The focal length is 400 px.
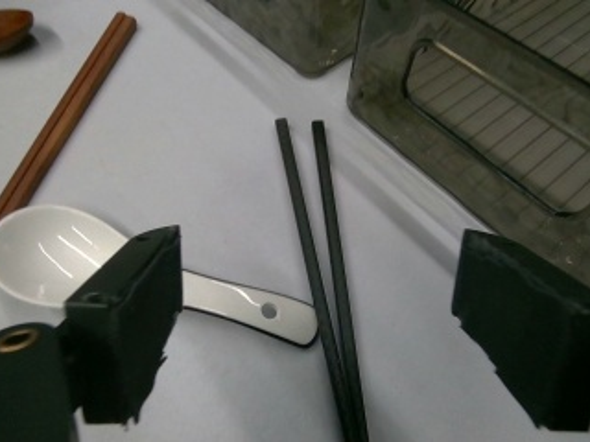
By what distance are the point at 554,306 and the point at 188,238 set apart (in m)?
0.144

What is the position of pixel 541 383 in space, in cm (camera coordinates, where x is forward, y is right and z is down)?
(7.1, 4.3, 2.8)

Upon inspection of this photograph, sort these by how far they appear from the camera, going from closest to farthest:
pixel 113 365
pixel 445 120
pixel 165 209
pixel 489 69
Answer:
pixel 113 365
pixel 489 69
pixel 165 209
pixel 445 120

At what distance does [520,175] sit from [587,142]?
0.232 ft

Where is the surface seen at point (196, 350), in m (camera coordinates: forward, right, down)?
(0.155, -0.039, 0.051)

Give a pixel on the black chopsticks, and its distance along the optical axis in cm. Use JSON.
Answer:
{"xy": [316, 267], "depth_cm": 16.7}

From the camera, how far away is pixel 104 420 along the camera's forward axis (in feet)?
0.218

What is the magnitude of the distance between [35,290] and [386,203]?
15.2 cm

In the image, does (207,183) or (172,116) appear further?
(172,116)

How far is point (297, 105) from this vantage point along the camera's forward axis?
21.9 centimetres

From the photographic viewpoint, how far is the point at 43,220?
0.162m

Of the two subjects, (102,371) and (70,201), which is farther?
(70,201)

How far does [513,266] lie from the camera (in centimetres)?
7.8

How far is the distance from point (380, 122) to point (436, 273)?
0.253 ft

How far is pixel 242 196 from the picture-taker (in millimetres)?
190

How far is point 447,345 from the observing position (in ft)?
0.512

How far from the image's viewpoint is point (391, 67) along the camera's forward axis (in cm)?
17.1

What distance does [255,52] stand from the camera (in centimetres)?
24.1
